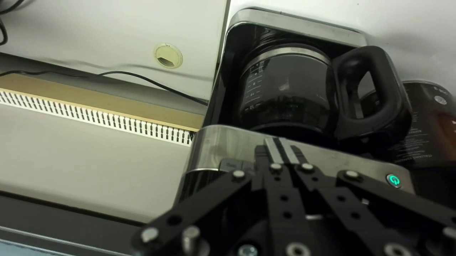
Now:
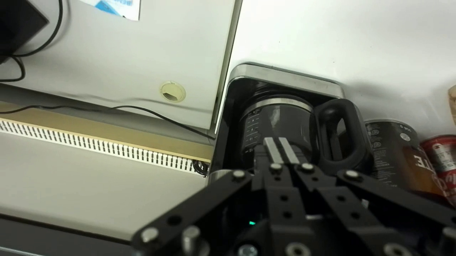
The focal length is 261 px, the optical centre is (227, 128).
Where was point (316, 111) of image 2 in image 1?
[335, 63]
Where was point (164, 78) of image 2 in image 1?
[158, 40]
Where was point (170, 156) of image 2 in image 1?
[165, 127]
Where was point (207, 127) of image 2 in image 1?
[208, 97]
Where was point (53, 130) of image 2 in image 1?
[37, 97]
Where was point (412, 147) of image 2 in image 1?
[449, 112]
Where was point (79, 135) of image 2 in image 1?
[65, 103]
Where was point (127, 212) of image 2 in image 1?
[117, 186]
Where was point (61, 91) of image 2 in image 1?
[48, 57]
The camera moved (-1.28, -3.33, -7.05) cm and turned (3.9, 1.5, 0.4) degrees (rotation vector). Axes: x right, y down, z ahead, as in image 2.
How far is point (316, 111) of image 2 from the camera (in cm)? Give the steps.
In image 1: (335, 63)
Lens distortion: small
Without the rotation = (335, 63) rotated by (-3.9, -1.5, -0.4) degrees = (325, 81)
Disparity in y = 81 − 111 = -30 px
Pixels from centre = 81 − 128 = -47 px
Depth = (focal length × move down − pixels from centre × move ahead) / disparity = (261 × (-3.33) − (-47) × (-7.05)) / (-30) = (-869.13 − 331.35) / (-30) = -1200.48 / (-30) = 40.0 cm
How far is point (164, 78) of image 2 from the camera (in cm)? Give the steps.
In image 1: (158, 40)
Lens distortion: small
Without the rotation = (158, 40) rotated by (-3.9, -1.5, -0.4) degrees = (152, 59)
Disparity in y = 59 − 78 = -19 px
Pixels from centre = 59 − 128 = -69 px
Depth = (focal length × move down − pixels from centre × move ahead) / disparity = (261 × (-3.33) − (-69) × (-7.05)) / (-19) = (-869.13 − 486.45) / (-19) = -1355.58 / (-19) = 71.3 cm
